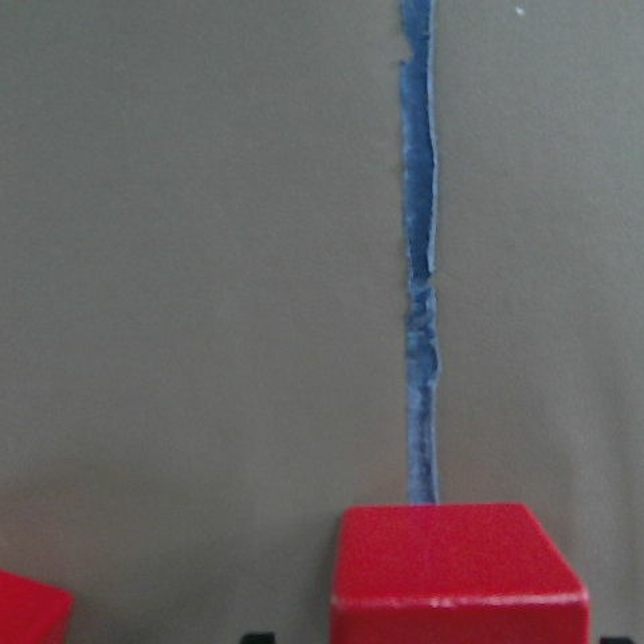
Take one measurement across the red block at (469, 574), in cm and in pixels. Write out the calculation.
Real span ≈ 4.6 cm
Opposite edges: (336, 574), (574, 574)
Span in the image = 574 - 336 = 238 px
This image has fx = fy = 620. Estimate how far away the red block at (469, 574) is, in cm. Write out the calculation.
Distance from the camera = focal length · real span / span in the image = 620 · 4.6 / 238 = 12.0 cm
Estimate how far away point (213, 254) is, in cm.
16.3
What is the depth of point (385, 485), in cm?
16.7
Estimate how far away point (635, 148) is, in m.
0.162
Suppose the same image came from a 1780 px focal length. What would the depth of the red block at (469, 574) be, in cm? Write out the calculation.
Distance from the camera = focal length · real span / span in the image = 1780 · 4.6 / 238 = 34.4 cm
